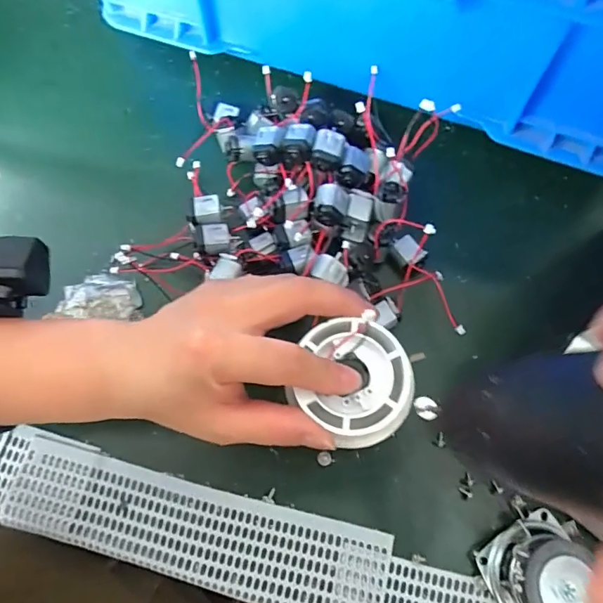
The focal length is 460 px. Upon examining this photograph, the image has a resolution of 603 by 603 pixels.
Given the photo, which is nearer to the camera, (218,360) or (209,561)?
(218,360)

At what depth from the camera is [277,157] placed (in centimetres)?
30.2

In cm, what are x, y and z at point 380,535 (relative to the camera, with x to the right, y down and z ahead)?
(4.6, 13.6, 26.9)

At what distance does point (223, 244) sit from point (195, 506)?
160mm

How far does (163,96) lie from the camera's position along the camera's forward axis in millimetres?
371

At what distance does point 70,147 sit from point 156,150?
0.073 metres

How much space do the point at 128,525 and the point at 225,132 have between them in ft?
0.849

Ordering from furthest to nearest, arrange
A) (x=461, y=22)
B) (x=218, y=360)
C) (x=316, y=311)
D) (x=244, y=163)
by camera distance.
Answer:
(x=244, y=163) > (x=461, y=22) > (x=316, y=311) > (x=218, y=360)

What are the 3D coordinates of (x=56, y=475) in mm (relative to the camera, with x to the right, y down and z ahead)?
(-149, 106, 280)

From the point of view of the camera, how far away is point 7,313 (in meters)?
0.244

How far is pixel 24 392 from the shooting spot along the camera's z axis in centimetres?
22.0

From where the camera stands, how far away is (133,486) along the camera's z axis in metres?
0.278

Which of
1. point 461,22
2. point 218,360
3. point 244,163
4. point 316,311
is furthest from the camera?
point 244,163

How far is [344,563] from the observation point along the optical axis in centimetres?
26.3

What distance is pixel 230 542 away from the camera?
0.268 metres

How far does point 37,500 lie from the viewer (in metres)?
0.275

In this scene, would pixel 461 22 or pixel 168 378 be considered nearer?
pixel 168 378

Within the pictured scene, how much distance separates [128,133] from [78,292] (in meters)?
0.131

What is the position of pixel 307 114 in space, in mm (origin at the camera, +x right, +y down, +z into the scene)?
(4, -125, 310)

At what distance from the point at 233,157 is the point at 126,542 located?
0.823 feet

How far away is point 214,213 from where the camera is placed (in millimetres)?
298

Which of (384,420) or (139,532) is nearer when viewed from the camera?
(384,420)

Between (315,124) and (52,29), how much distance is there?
0.875ft
